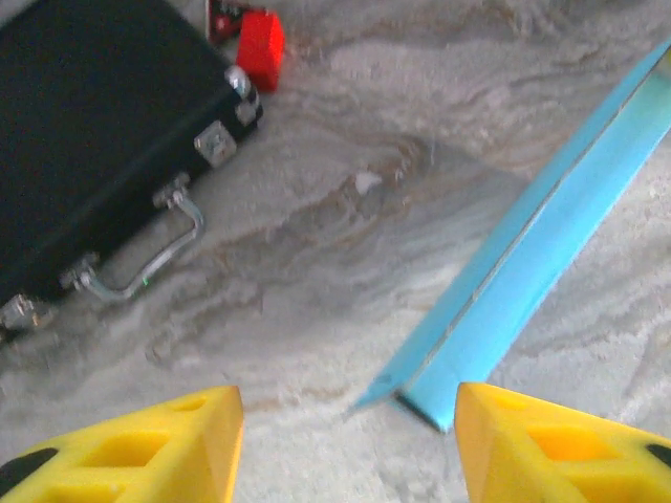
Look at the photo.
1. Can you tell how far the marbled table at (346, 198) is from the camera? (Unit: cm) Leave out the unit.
33.9
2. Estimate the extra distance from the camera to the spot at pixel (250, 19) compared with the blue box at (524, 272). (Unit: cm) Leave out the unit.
19.0
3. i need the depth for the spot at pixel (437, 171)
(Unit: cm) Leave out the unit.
33.5
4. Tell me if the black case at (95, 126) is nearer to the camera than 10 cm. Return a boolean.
False
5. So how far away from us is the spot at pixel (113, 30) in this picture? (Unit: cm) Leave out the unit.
32.7
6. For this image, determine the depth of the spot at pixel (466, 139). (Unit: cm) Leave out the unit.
33.8
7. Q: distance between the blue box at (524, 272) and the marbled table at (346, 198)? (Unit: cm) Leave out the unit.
19.2
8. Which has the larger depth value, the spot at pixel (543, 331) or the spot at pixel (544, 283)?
spot at pixel (543, 331)
